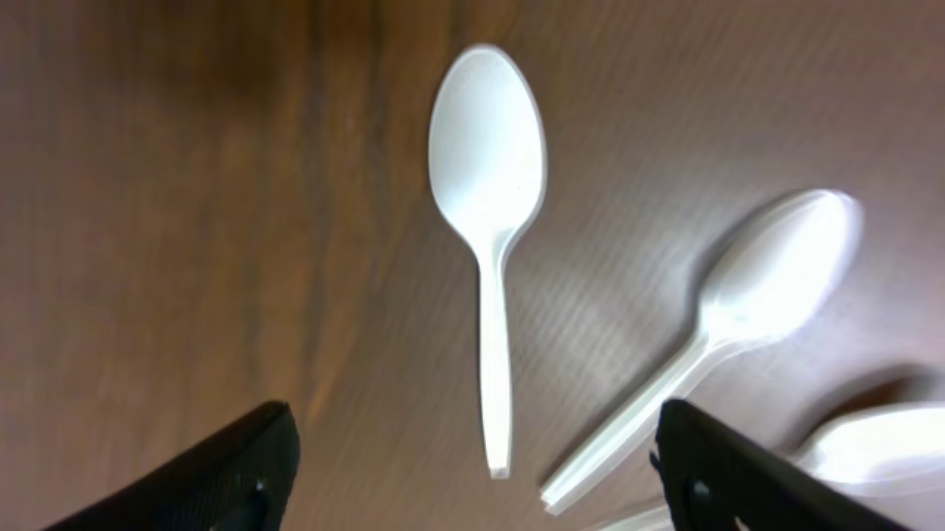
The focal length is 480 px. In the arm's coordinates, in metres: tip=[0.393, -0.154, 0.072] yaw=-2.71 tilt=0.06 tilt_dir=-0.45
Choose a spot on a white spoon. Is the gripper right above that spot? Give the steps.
White spoon: pixel (488, 140)
Spot straight below the gripper: (478, 275)
Offset right in the image ≈ 0.002 m
Offset up in the image ≈ 0.048 m
Image right, in the arm's axes = (cos(yaw), sin(yaw)) = (cos(-2.71), sin(-2.71)) = (-0.908, -0.418)
Image up, in the arm's axes = (-sin(yaw), cos(yaw)) = (0.418, -0.908)
Move = offset right × image right + offset up × image up = 0.002 × (-0.908, -0.418) + 0.048 × (0.418, -0.908) = (0.018, -0.044) m
Goal = tip + move = (0.393, -0.154) + (0.018, -0.044) = (0.411, -0.198) m
Distance to move = √(0.018² + (-0.044)²) = 0.048 m
Lined up (within 0.02 m)? 0.048 ≥ 0.02, so no
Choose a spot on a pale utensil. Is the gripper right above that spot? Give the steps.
Pale utensil: pixel (874, 452)
Spot straight below the gripper: (478, 275)
Offset right in the image ≈ 0.163 m
Offset up in the image ≈ -0.075 m
Image right, in the arm's axes = (cos(yaw), sin(yaw)) = (cos(-2.71), sin(-2.71)) = (-0.908, -0.418)
Image up, in the arm's axes = (-sin(yaw), cos(yaw)) = (0.418, -0.908)
Move = offset right × image right + offset up × image up = 0.163 × (-0.908, -0.418) + (-0.075) × (0.418, -0.908) = (-0.179, 0.000) m
Goal = tip + move = (0.393, -0.154) + (-0.179, 0.000) = (0.214, -0.154) m
Distance to move = √((-0.179)² + 0.000²) = 0.179 m
Lined up (within 0.02 m)? 0.179 ≥ 0.02, so no
